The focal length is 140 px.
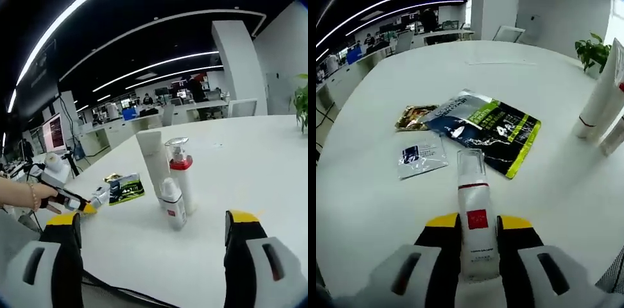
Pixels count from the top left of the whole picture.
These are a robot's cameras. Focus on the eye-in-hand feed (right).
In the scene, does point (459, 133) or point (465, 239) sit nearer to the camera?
point (465, 239)

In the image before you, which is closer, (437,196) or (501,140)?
(437,196)

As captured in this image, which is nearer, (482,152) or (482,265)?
(482,265)

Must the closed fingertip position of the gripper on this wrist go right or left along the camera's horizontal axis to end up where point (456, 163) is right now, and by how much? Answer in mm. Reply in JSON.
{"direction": "left", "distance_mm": 23}

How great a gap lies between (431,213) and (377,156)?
12.2cm

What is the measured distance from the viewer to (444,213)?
12.9cm

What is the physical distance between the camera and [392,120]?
0.702ft

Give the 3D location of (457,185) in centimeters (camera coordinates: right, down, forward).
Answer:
(-1.4, 3.5, 14.6)

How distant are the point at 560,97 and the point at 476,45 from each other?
1.967 feet

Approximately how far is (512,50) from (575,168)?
27.26 inches

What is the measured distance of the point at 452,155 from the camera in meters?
0.169

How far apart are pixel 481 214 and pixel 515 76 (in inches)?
14.04

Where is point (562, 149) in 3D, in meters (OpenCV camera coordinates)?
(0.139, -0.007, 0.171)

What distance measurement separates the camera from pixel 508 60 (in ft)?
1.314

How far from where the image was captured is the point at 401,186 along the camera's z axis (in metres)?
0.145

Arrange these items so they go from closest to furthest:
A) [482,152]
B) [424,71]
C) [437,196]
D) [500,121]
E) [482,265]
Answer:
1. [482,265]
2. [437,196]
3. [482,152]
4. [500,121]
5. [424,71]

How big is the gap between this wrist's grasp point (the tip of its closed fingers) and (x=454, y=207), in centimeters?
2.5

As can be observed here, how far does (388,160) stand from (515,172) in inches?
6.66

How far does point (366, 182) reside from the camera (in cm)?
14.7

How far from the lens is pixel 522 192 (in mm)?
139

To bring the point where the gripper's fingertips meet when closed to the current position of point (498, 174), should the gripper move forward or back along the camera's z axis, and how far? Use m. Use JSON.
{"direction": "forward", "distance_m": 0.028}

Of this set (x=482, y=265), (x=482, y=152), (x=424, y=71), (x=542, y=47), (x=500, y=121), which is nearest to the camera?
(x=482, y=265)

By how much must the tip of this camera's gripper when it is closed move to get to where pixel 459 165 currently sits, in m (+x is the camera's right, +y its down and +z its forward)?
(-0.017, -0.039, 0.010)

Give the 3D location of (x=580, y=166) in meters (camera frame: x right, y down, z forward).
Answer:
(0.165, 0.020, 0.152)

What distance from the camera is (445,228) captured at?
0.085 metres

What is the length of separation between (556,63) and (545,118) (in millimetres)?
610

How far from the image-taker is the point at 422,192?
5.59 inches
